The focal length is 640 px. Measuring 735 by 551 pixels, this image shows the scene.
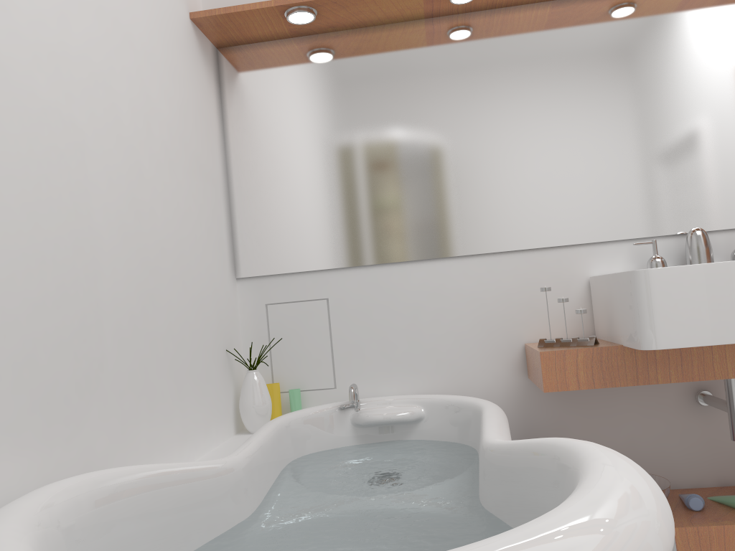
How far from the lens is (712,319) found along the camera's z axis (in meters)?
1.68

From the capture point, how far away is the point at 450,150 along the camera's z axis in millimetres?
2317

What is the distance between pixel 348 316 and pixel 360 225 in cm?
34

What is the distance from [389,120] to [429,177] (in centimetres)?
26

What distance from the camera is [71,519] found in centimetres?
100

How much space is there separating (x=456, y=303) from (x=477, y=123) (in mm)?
655

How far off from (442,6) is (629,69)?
70cm

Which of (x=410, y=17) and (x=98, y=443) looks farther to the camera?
(x=410, y=17)

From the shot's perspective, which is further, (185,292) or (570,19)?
(570,19)

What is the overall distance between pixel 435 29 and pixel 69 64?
1.38 m

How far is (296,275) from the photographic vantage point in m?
2.38

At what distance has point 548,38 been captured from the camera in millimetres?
2288

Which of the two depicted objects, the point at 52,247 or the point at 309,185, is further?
the point at 309,185

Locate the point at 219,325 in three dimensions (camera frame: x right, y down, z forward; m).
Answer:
(-0.51, 0.17, 2.17)

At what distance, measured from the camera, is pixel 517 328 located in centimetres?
227

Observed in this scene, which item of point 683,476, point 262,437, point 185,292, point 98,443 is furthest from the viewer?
point 683,476

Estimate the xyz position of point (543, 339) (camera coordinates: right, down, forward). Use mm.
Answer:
(576, 210, 2080)

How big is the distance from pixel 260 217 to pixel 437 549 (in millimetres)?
1518

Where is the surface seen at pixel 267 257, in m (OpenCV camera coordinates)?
(-0.37, -0.07, 2.38)

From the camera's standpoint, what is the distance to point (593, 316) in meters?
2.23

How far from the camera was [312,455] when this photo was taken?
2040 mm

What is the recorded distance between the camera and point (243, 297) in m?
2.40

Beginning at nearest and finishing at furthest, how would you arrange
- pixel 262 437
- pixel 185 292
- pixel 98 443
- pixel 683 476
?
pixel 98 443 < pixel 262 437 < pixel 185 292 < pixel 683 476
